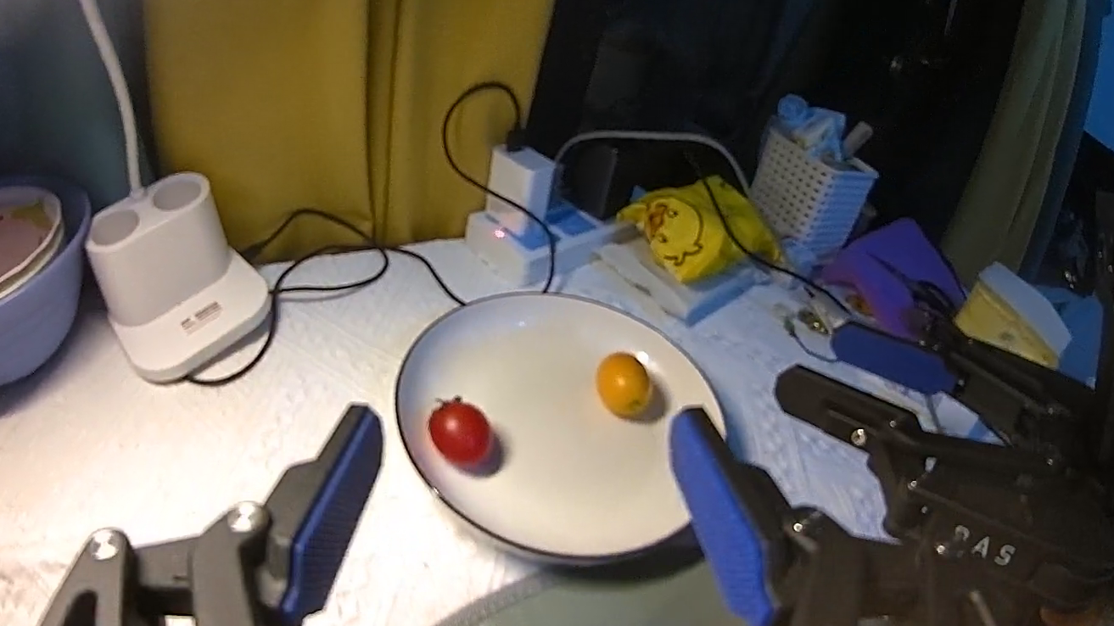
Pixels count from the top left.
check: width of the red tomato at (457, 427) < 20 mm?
no
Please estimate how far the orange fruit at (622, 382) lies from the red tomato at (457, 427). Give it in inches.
Around 3.8 in.
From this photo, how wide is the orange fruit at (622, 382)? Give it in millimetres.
roughly 29 mm
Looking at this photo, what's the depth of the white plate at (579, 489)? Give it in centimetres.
About 24.8 cm from the camera.
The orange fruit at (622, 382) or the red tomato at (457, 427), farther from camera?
The farther one is the orange fruit.
